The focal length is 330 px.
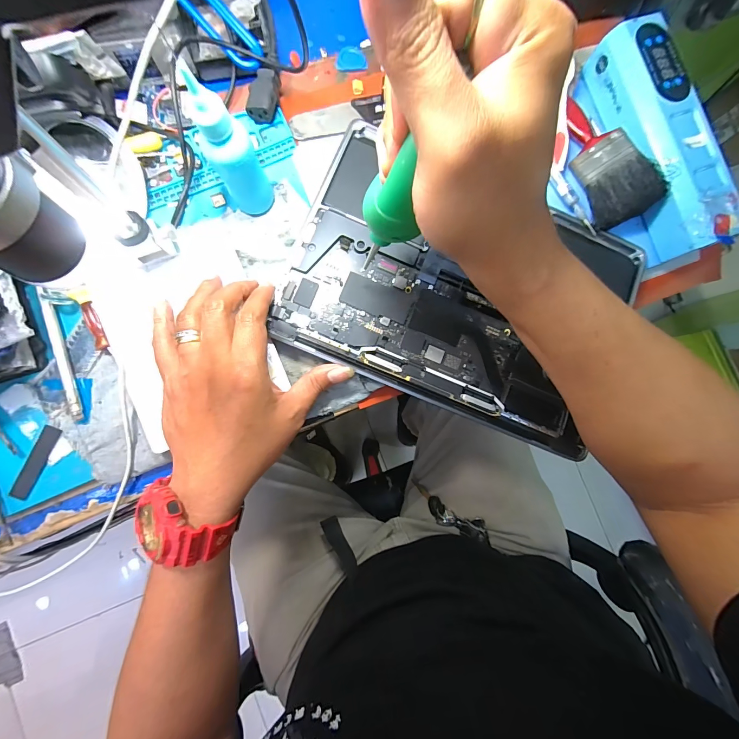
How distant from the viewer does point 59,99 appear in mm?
242

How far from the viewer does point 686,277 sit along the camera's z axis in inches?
13.81

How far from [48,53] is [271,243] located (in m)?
0.18

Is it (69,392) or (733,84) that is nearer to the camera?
(69,392)

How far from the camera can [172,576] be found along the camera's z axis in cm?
23.3

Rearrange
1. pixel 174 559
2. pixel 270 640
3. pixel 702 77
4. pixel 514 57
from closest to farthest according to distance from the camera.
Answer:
pixel 514 57, pixel 174 559, pixel 270 640, pixel 702 77

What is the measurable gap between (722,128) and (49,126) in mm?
1854

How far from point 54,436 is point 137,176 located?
0.23m

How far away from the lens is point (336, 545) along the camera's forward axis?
1.441ft

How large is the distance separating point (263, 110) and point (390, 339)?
227 mm

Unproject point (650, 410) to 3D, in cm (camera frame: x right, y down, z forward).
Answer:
(16.7, 2.5, 19.7)

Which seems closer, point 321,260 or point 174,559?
point 174,559

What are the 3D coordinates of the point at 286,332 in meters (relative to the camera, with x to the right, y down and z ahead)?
(-0.068, -0.030, 0.272)

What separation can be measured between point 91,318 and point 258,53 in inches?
10.55

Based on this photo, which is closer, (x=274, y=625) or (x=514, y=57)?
(x=514, y=57)

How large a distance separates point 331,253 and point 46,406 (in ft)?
0.86

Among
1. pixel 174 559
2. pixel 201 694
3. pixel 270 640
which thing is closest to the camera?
pixel 174 559

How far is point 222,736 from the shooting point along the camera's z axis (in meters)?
0.27

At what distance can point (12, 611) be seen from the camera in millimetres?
1009

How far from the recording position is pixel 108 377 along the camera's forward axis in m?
0.28

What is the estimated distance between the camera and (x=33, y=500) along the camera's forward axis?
27.0 cm

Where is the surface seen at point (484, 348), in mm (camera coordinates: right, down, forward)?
(100, -19, 291)

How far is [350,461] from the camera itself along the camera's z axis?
3.300 feet
